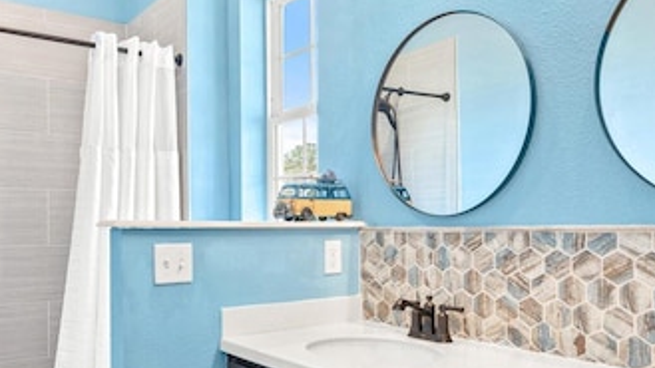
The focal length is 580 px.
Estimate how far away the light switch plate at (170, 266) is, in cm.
161.9
